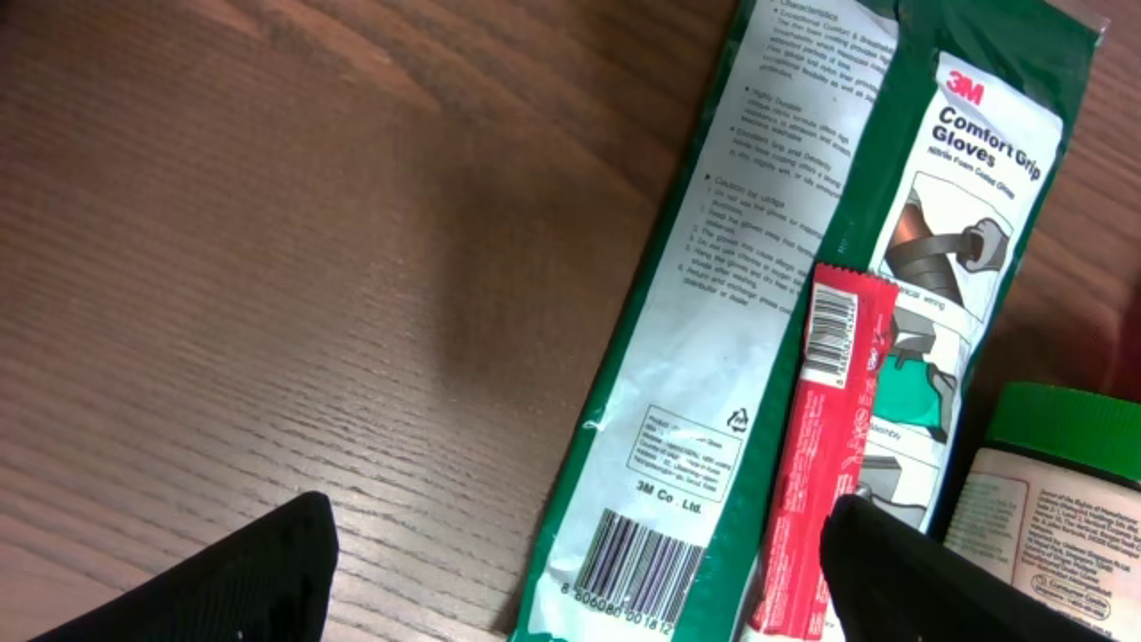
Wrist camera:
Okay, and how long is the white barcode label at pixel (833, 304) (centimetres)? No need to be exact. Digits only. 3
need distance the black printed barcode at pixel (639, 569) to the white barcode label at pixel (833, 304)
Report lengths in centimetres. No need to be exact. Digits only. 11
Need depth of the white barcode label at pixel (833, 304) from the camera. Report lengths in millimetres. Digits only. 195
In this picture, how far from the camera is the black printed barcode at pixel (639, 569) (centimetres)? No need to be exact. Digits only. 19
